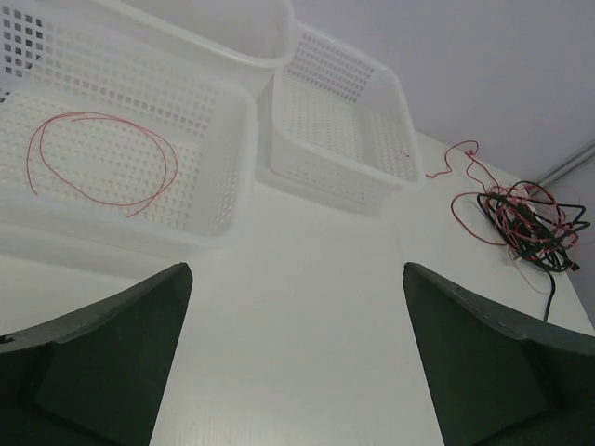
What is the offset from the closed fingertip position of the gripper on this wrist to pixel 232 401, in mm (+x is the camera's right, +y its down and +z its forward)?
(-67, 162, 225)

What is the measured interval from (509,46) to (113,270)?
31.95 inches

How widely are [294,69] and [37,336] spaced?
740 millimetres

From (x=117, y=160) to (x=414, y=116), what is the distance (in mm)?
665

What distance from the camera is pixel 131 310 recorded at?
0.10 m

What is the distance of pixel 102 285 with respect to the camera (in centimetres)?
37.8

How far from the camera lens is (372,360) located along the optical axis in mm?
477

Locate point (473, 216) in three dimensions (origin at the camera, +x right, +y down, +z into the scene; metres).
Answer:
(0.378, -0.026, 0.788)

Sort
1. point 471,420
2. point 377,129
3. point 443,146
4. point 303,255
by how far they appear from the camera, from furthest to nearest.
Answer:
point 443,146 → point 377,129 → point 303,255 → point 471,420

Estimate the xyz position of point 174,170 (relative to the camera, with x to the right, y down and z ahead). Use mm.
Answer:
(-170, -79, 492)

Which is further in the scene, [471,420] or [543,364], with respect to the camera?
[471,420]

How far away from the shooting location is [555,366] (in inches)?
2.39

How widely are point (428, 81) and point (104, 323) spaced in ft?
2.76

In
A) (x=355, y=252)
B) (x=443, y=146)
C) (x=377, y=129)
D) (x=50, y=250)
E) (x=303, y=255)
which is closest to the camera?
(x=50, y=250)

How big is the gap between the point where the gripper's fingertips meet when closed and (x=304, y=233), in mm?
393

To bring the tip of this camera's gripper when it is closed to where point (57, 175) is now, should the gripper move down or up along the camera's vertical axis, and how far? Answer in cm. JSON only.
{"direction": "up", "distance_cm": 7.9}

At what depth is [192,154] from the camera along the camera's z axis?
0.52 metres

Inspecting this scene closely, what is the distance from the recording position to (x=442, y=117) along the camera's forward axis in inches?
33.87

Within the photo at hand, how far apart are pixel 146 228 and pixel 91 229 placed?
83 millimetres

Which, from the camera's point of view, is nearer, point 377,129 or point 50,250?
point 50,250

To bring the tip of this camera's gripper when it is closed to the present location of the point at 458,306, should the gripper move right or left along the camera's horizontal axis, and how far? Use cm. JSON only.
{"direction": "right", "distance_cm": 4.5}

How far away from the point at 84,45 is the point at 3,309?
31.4cm

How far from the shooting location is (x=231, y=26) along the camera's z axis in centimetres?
66.4

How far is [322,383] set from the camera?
0.43 metres

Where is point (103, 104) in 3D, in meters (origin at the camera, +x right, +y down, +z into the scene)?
(-0.263, -0.167, 0.485)

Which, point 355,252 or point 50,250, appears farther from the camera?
point 355,252

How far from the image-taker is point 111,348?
0.289ft
